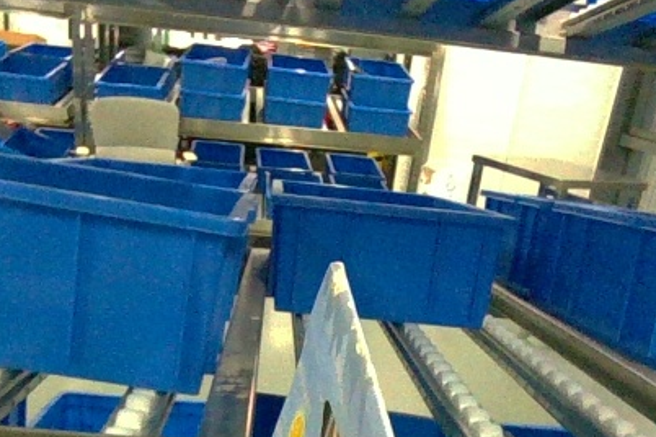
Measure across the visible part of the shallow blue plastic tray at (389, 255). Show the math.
Physical size ≈ 31.4 cm
Opposite edges: (273, 245), (496, 265)
Apparent size = √((496 − 273)² + (265 − 245)²) = 224 px
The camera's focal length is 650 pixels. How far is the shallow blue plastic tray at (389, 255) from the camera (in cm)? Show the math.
Depth = focal length × physical size / apparent size = 650 × 31.4 / 224 = 91.1 cm
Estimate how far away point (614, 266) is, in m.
0.871
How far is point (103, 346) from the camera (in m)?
0.598
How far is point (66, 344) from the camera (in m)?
0.597
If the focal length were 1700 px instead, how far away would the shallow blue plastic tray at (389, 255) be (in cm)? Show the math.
Depth = focal length × physical size / apparent size = 1700 × 31.4 / 224 = 238.3 cm
